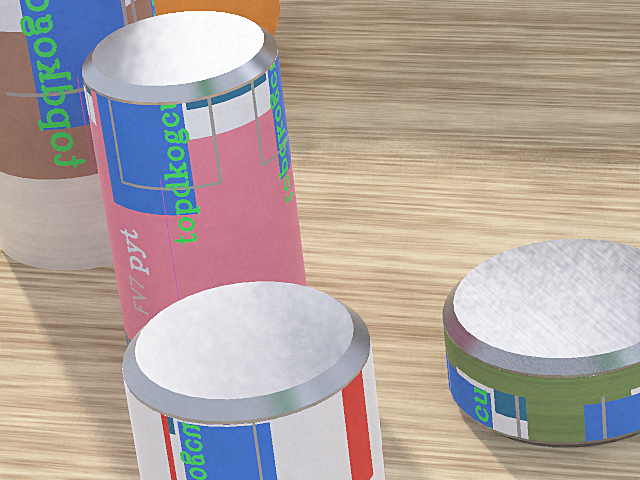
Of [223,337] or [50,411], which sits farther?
[50,411]

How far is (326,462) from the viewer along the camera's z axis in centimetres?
60.5

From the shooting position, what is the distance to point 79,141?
881mm

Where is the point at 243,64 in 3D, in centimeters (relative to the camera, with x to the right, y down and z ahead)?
(-2.5, -5.7, 76.6)

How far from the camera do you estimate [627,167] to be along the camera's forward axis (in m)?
0.934

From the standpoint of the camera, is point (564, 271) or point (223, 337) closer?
point (223, 337)

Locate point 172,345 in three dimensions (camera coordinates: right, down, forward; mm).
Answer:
(-39, 28, 618)

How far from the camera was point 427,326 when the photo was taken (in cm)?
84.6

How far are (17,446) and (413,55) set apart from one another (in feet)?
1.051

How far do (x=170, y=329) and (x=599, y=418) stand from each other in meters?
0.191

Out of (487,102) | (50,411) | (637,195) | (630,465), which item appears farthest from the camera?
(487,102)

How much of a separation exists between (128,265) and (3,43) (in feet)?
0.378

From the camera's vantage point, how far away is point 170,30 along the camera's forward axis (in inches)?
31.33

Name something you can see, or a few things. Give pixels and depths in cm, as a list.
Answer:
- can [192,159]: 76.7 cm

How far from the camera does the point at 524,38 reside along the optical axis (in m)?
1.049

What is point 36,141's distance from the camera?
2.893 feet

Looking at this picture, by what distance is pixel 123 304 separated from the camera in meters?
0.818

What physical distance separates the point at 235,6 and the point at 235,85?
0.838 ft
